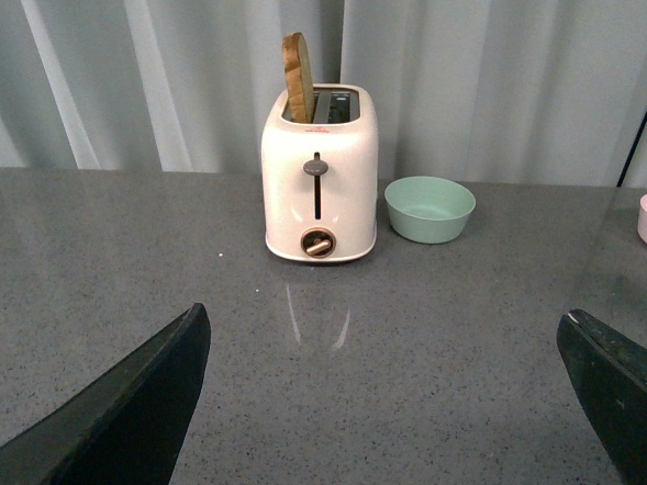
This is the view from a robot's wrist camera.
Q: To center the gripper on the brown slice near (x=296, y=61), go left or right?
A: left
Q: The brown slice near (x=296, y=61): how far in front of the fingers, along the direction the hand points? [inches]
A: 16.8
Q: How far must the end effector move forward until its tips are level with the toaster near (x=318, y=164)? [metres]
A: 0.329
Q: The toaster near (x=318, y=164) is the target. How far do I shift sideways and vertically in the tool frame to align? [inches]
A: 1.2 to the left / 3.6 down
